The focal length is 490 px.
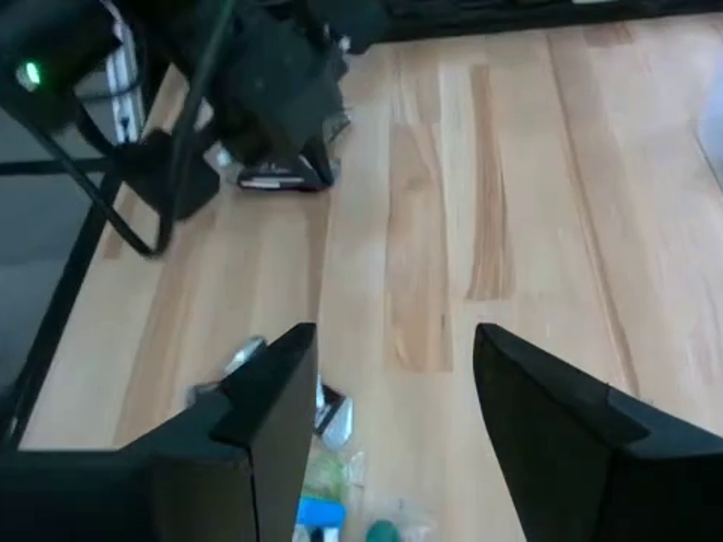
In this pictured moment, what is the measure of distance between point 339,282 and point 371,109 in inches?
6.78

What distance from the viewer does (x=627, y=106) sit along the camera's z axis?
15.07 inches

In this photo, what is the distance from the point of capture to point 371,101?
0.428 meters

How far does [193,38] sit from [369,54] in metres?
0.247

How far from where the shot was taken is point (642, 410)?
0.226 ft

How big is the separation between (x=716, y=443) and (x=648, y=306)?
0.882 feet

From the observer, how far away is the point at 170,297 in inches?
13.81

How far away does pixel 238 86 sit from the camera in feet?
0.830

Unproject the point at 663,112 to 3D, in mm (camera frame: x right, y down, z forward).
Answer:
(234, -123, 375)

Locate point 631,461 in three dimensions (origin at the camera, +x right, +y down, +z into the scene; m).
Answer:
(0.032, 0.023, 0.058)

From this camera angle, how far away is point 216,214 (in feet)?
1.264

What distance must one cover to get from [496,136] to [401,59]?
0.432ft

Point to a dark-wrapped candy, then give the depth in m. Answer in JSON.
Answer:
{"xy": [277, 178], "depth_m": 0.385}

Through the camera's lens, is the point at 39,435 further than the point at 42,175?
No

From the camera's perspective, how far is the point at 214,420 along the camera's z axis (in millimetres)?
64

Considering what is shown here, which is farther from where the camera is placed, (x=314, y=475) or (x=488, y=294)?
(x=488, y=294)

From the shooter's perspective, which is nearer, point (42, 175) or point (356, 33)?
point (356, 33)

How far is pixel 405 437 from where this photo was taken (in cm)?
27.9
